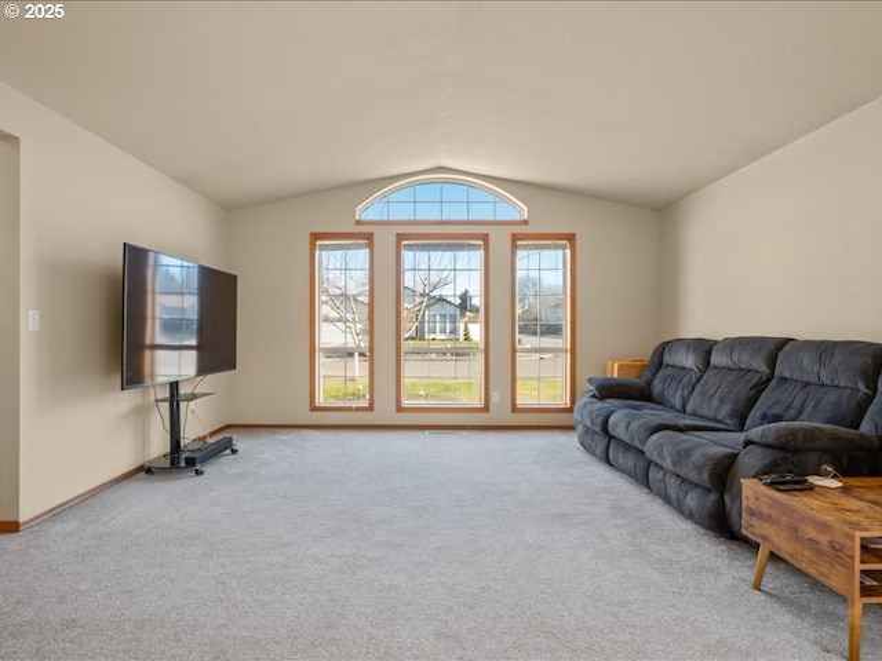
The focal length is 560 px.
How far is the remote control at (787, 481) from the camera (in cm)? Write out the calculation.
Edge pixels: (762, 481), (807, 479)
True size across the view ~ 19.0 cm
Size in pixels = sqrt((807 - 762)**2 + (481 - 479)**2) = 45 px
Depth = focal length * true size / size in pixels = 560 * 19.0 / 45 = 236.4 cm
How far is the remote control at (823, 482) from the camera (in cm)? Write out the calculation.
Edge pixels: (807, 479), (843, 484)
True size across the view ~ 15.1 cm
Size in pixels = sqrt((843 - 807)**2 + (484 - 479)**2) = 36 px
Depth = focal length * true size / size in pixels = 560 * 15.1 / 36 = 234.9 cm
